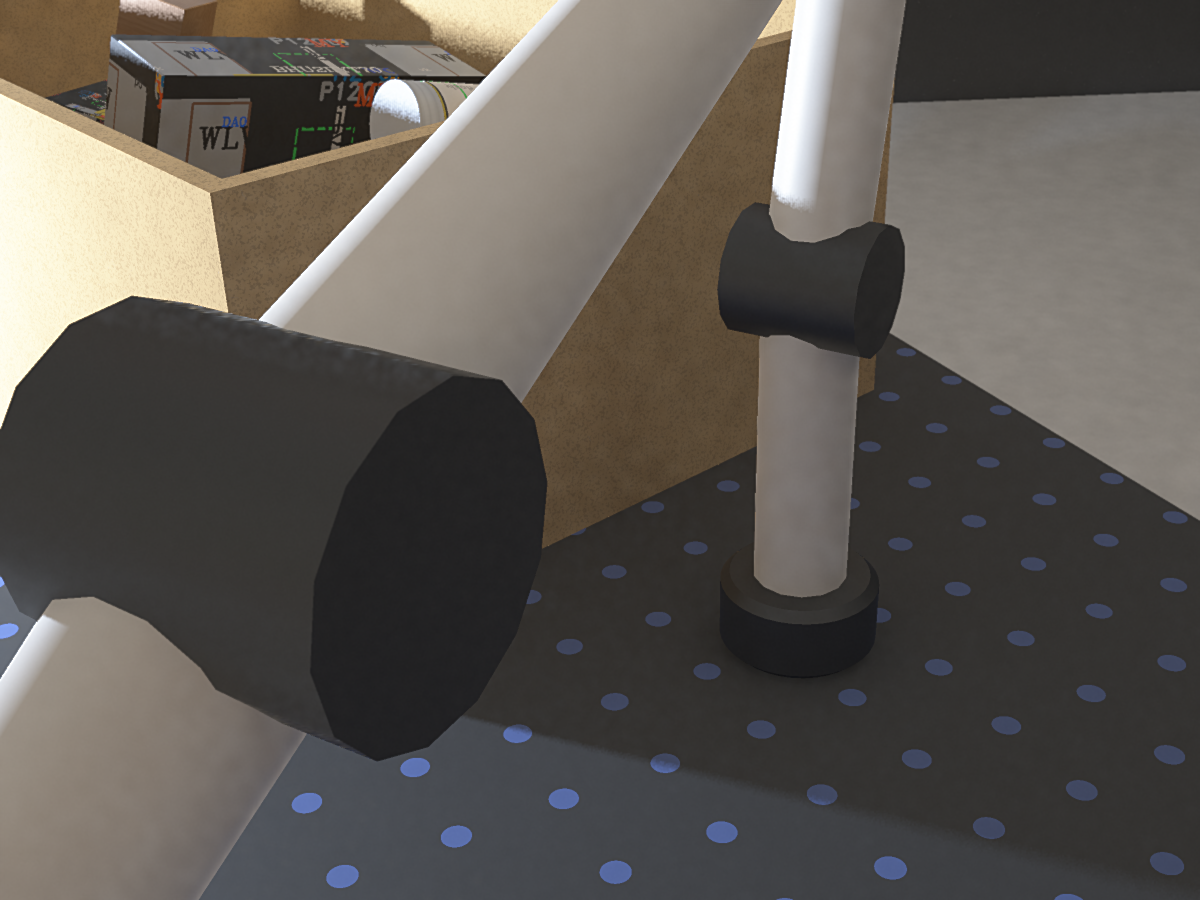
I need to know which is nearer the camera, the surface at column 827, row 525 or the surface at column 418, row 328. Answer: The surface at column 418, row 328
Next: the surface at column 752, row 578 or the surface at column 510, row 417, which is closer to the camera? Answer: The surface at column 510, row 417
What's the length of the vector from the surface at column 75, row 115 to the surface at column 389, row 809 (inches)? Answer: 12.9 in
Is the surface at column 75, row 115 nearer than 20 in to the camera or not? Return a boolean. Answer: False
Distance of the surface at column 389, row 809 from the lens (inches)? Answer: 23.5 in
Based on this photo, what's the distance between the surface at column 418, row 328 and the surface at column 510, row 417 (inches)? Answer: 0.9 in
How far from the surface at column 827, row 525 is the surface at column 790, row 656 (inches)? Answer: 2.3 in
